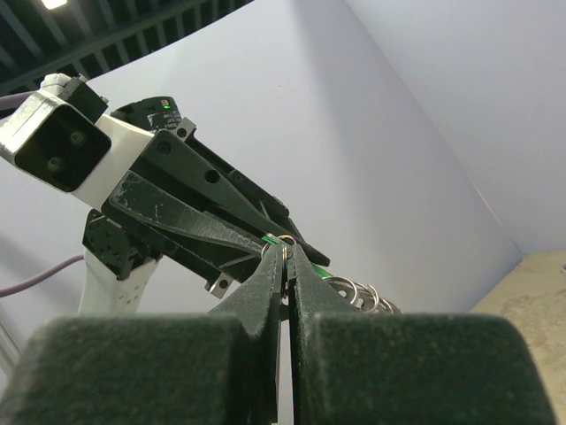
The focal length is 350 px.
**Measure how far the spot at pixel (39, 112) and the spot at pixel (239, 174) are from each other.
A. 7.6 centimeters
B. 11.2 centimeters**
B

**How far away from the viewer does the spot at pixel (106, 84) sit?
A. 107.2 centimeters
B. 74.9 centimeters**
B

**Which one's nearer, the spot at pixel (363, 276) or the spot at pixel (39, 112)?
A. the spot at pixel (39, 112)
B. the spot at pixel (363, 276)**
A

